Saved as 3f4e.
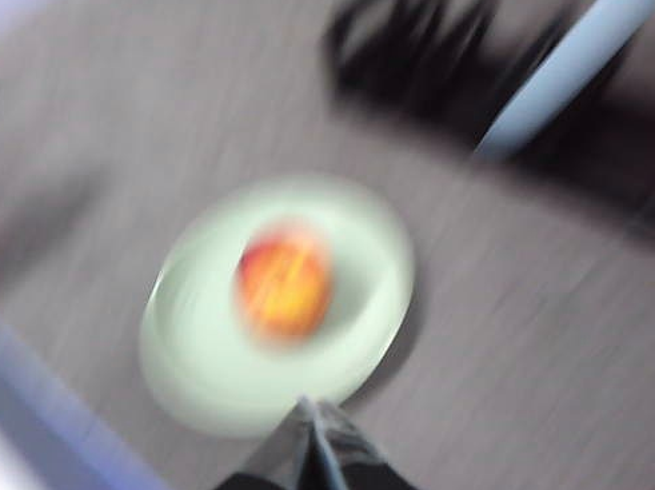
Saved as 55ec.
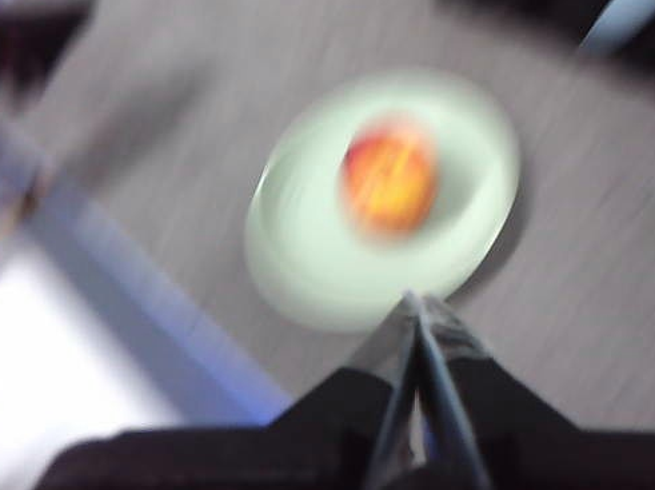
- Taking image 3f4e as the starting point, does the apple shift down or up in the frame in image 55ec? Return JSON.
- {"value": "up"}
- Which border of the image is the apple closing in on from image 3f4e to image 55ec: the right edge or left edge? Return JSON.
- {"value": "right edge"}
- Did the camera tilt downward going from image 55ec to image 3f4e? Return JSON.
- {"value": "no"}
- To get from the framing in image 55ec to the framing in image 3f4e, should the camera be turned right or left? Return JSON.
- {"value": "right"}
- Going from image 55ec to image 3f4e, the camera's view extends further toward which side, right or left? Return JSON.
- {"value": "right"}
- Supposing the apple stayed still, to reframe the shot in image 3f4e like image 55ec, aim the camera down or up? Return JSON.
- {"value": "down"}
